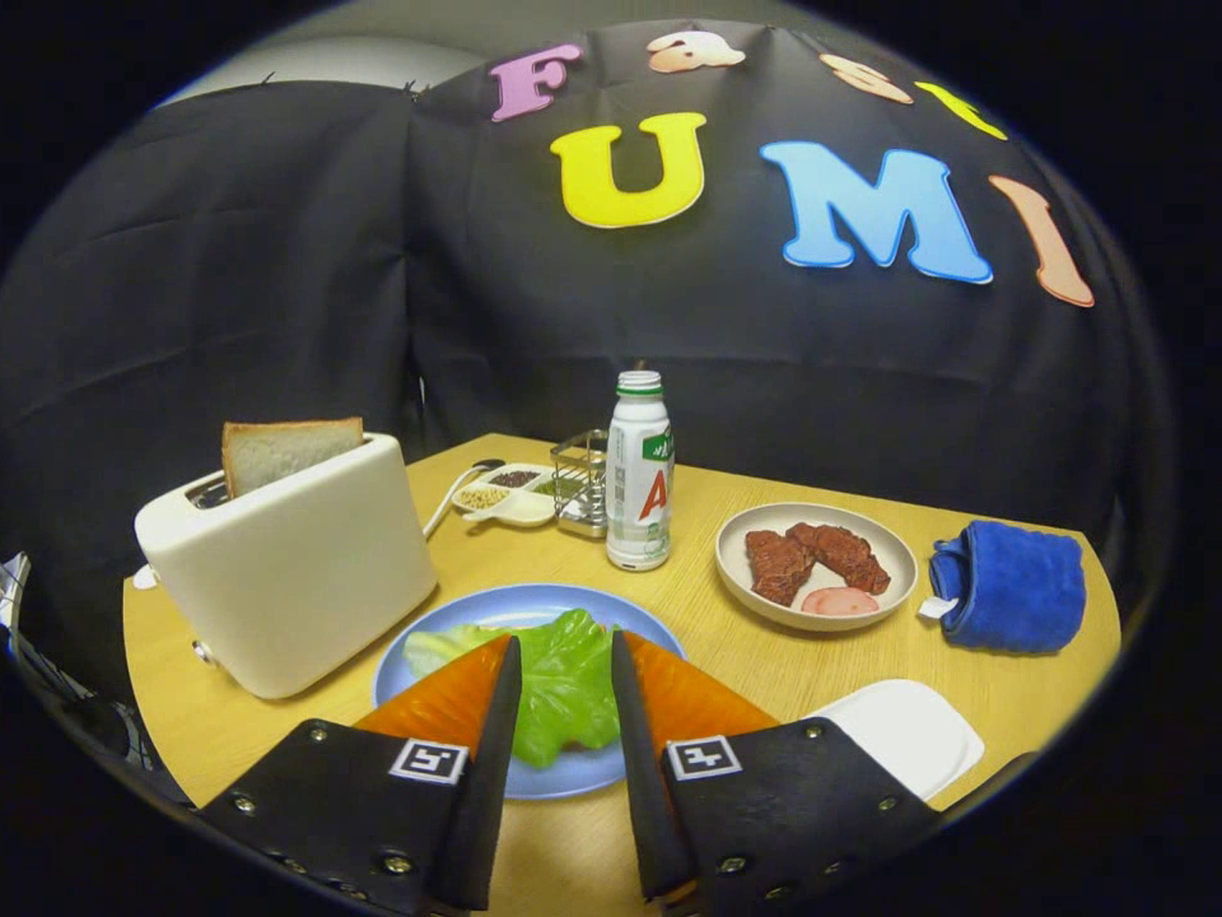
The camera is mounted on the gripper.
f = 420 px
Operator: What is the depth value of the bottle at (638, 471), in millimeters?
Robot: 354
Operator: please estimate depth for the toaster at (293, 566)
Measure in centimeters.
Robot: 22.2
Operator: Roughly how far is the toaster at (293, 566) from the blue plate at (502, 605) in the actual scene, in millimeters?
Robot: 164
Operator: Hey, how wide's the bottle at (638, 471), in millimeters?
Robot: 59
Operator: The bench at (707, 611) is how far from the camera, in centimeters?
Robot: 32.4
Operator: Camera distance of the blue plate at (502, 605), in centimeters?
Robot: 31.4
